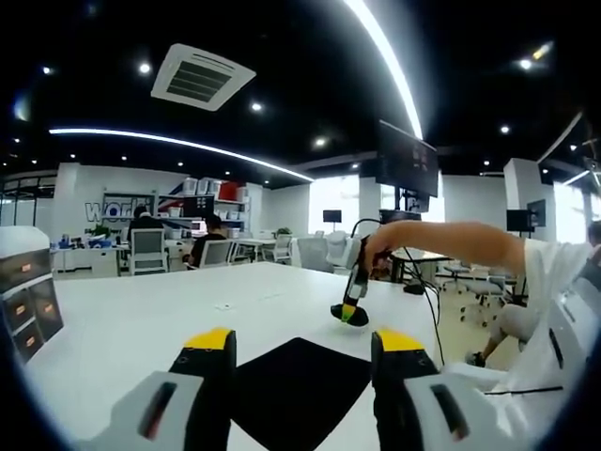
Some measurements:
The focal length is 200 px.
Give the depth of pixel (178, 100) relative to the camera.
About 149 cm.

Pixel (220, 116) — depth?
About 263 cm.

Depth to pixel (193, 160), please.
About 438 cm.

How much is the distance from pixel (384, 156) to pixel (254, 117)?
About 280 cm.

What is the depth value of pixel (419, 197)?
About 177 cm.

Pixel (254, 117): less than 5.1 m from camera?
Yes.

